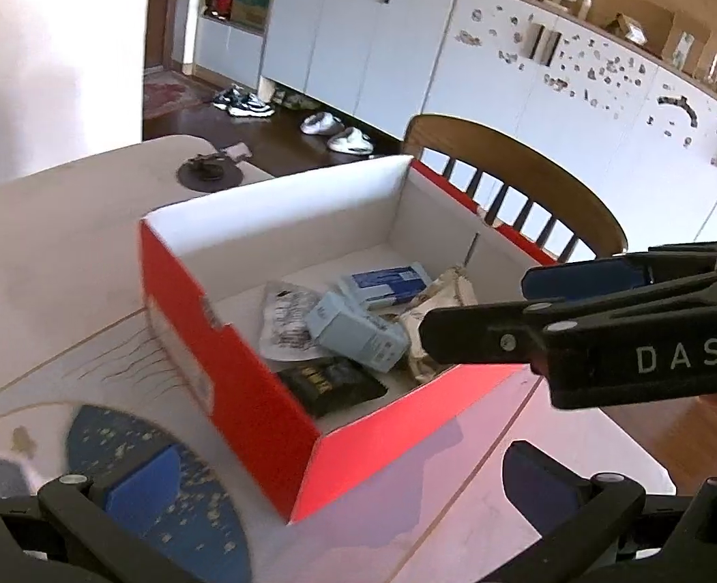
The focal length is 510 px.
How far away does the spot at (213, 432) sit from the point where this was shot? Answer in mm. 341 mm
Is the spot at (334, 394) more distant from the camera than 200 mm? Yes
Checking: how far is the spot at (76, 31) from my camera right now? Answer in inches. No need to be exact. 39 in
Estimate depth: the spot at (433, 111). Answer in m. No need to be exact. 2.07 m
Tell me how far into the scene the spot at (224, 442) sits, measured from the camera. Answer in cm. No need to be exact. 34 cm
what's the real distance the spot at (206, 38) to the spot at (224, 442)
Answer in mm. 3005 mm
